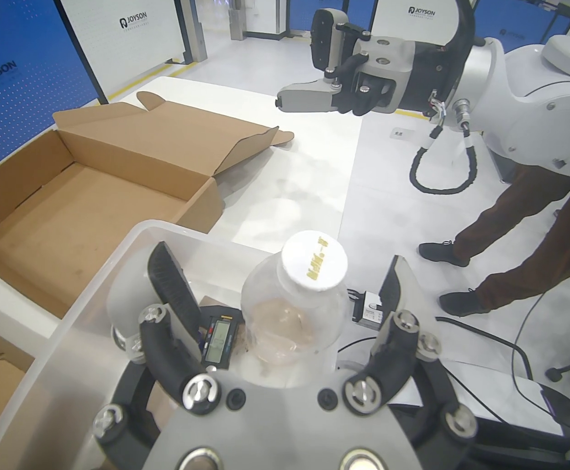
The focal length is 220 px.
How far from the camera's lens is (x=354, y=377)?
0.200 ft

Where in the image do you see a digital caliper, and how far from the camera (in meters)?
(219, 335), 0.222 meters

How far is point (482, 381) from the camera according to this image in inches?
21.33

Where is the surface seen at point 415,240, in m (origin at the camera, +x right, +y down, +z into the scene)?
(0.736, 0.028, 1.226)

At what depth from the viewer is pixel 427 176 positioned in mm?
1561

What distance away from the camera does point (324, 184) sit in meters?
0.40

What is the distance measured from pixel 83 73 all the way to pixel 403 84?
289.6cm

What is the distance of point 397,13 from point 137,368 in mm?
4705

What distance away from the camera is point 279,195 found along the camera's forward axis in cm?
37.6

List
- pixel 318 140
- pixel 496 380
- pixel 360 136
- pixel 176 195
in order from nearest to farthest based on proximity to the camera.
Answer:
pixel 176 195 → pixel 318 140 → pixel 496 380 → pixel 360 136

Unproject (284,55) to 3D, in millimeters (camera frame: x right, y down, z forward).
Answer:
(-10, -2494, 3036)

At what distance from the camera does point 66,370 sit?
0.14m

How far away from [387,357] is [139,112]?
24.66 inches

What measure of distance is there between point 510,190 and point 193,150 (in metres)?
1.08

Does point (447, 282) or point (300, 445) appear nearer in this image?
point (300, 445)

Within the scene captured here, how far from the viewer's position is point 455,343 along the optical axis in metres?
0.90

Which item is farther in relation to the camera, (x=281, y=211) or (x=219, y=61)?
(x=219, y=61)

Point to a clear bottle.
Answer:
(292,313)

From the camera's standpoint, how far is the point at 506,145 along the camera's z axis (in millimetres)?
192
